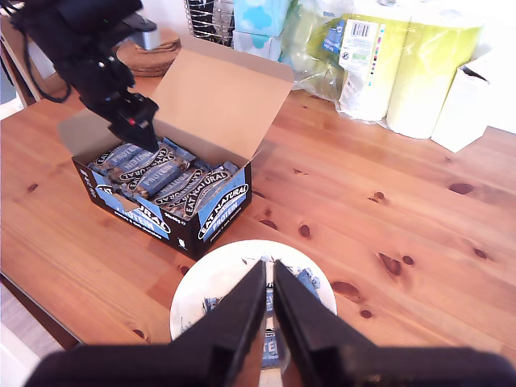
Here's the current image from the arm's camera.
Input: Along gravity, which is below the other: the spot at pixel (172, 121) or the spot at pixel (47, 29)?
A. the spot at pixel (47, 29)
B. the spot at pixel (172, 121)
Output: B
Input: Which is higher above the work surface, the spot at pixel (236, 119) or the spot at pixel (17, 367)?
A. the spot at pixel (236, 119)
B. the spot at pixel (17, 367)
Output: A
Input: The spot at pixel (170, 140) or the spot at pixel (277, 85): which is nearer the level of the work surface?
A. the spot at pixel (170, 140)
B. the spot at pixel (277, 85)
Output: A
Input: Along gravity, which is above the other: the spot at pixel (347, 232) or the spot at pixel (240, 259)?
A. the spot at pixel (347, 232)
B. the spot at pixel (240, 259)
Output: B
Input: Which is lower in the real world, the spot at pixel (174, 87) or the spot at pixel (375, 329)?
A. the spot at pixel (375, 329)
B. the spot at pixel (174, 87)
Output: A
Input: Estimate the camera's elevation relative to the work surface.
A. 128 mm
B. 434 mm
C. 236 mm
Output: B
